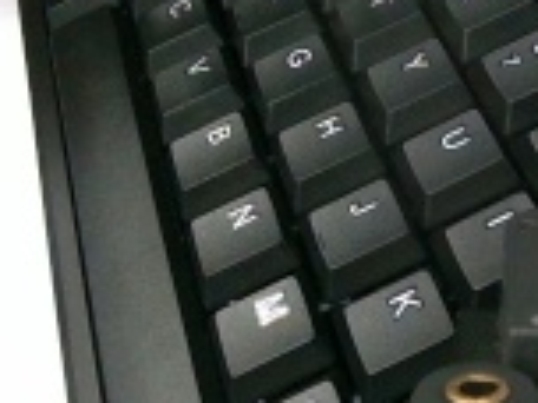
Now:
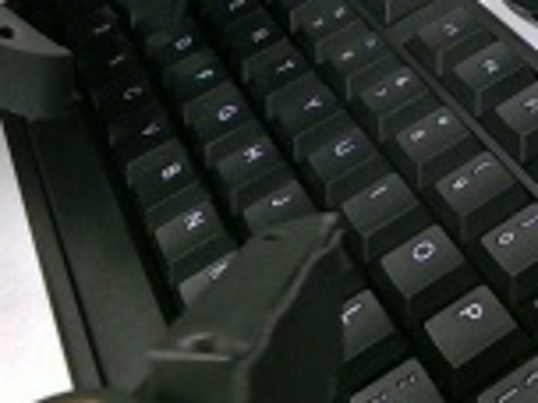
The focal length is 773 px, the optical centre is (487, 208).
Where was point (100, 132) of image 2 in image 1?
[138, 57]
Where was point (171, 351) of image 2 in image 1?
on the gripper
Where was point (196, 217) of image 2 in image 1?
[248, 212]
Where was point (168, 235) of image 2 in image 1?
[209, 232]
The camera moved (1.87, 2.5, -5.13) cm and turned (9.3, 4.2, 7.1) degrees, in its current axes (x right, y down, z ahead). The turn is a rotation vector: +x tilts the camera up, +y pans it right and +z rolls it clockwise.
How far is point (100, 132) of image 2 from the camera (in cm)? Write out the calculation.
Match in image 1: (138, 57)
Lens distortion: small
Corrected for the turn = (138, 57) rotated by (-9.3, -4.2, -7.1) degrees = (64, 229)
Shift in y = 229 − 132 = 97 px
Pixels from centre = 229 − 208 = 21 px
Depth = (focal length × move down − pixels from centre × move ahead) ÷ shift = (773 × 2.5 − 21 × (-5.13)) ÷ 97 = (1932.5 − (-107.73)) ÷ 97 = 2040.23 ÷ 97 = 21.0 cm
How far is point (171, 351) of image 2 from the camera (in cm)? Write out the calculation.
Match in image 1: it moves with the camera, so can't triangulate
Estimated depth ≈ 6.5 cm
